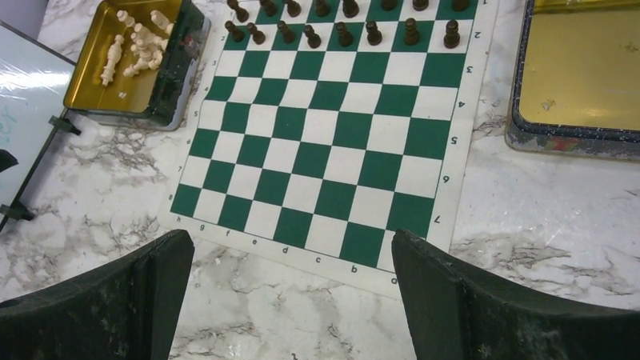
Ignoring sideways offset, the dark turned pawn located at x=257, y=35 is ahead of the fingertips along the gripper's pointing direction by 34.7cm.
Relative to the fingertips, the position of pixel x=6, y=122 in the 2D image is higher.
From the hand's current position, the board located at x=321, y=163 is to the right.
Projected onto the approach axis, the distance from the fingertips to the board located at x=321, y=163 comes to 17.8cm.
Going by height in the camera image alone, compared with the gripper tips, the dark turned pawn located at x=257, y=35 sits higher.
